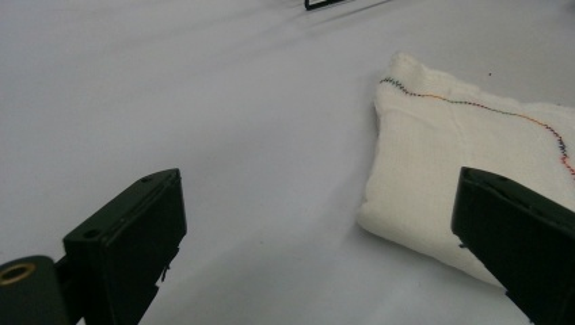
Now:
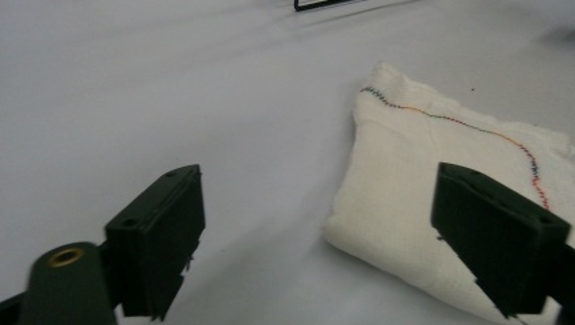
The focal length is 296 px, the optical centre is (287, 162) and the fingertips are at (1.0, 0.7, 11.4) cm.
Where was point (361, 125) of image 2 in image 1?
[384, 114]
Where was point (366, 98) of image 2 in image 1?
[386, 88]
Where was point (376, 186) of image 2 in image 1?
[406, 172]
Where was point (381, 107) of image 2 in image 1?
[402, 96]
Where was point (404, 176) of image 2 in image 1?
[432, 161]
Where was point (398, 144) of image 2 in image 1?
[422, 130]
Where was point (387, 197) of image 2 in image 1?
[417, 181]
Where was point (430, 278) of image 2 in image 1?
[469, 257]
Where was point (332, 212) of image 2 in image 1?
[365, 199]
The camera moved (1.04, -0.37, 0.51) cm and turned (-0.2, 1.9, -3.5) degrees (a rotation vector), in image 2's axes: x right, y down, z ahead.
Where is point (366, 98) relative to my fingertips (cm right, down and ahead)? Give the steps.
In image 1: (386, 88)
Lens distortion: small
With the camera's turn undone = (386, 88) rotated by (0.2, -1.9, 3.5) degrees = (380, 94)
Parallax in x = 380 − 366 = 14 px
Pixels from centre = 380 − 287 = 93 px
Depth = (focal length × move right − pixels from centre × move ahead) ÷ parallax = (296 × 1.04 − 93 × 0.51) ÷ 14 = (307.84 − 47.43) ÷ 14 = 260.41 ÷ 14 = 18.6 cm
Right of the camera = (x − centre x) × depth ÷ focal length = (366 − 287) × 18.6 ÷ 296 = 5.0 cm
Down from the camera = (y − centre y) × depth ÷ focal length = (98 − 162) × 18.6 ÷ 296 = -4.0 cm
Offset = (right, down, depth) − fingertips = (5.0, -4.0, 18.6) − (1.0, 0.7, 11.4) = (4.0, -4.7, 7.2) cm
Between the fingers? no
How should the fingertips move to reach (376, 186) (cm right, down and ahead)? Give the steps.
In image 1: (406, 172)
Lens distortion: small
With the camera's turn undone = (406, 172) rotated by (0.2, -1.9, 3.5) degrees = (394, 178)
Parallax in x = 394 − 376 = 18 px
Pixels from centre = 394 − 287 = 107 px
Depth = (focal length × move right − pixels from centre × move ahead) ÷ parallax = (296 × 1.04 − 107 × 0.51) ÷ 18 = (307.84 − 54.57) ÷ 18 = 253.27 ÷ 18 = 14.1 cm
Right of the camera = (x − centre x) × depth ÷ focal length = (376 − 287) × 14.1 ÷ 296 = 4.2 cm
Down from the camera = (y − centre y) × depth ÷ focal length = (186 − 162) × 14.1 ÷ 296 = 1.1 cm
Offset = (right, down, depth) − fingertips = (4.2, 1.1, 14.1) − (1.0, 0.7, 11.4) = (3.2, 0.4, 2.7) cm
Between the fingers? no
